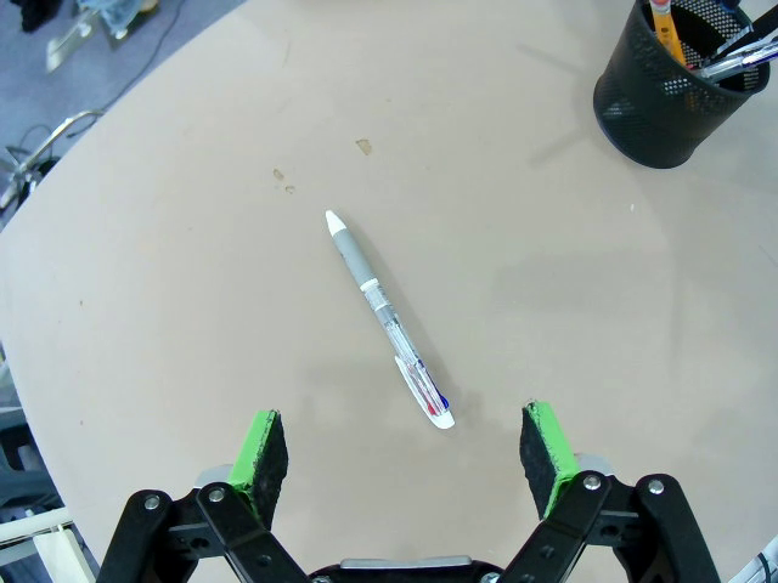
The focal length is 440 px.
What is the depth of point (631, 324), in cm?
23.0
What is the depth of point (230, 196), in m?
0.27
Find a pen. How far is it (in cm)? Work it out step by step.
Pixel: (389, 318)
Endpoints: (325, 214), (447, 428)
Span in pixels = √((447 − 325)² + (428 − 214)²) = 246 px
True span ≈ 14.1 cm
Depth = focal length × true span / span in pixels = 440 × 14.1 / 246 = 25.2 cm
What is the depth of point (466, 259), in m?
0.25
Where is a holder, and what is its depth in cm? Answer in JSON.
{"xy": [675, 92], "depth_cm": 16.4}
